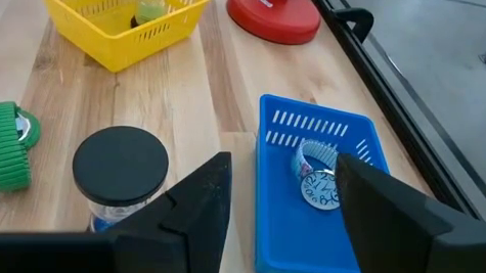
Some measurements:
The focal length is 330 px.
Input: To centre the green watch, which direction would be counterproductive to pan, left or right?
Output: Right.
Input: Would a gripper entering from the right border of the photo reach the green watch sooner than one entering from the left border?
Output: No.
